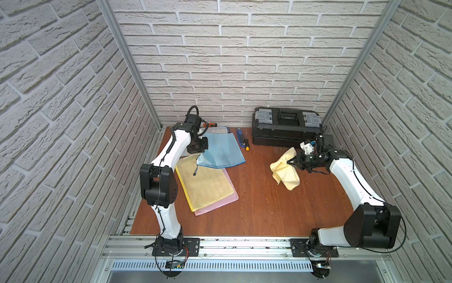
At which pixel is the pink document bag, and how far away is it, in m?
(233, 197), 0.895 m
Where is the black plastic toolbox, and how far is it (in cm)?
(274, 126), 99.6 cm
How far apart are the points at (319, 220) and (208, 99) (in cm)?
92.5
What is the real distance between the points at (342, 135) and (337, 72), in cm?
36.9
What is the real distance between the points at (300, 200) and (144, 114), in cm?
105.1
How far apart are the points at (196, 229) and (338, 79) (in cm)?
112.2
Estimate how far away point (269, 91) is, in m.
1.058
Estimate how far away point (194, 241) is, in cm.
76.6
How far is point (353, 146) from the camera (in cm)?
94.8
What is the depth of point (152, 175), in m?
0.540
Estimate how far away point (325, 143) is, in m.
0.662
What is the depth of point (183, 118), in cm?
122.2
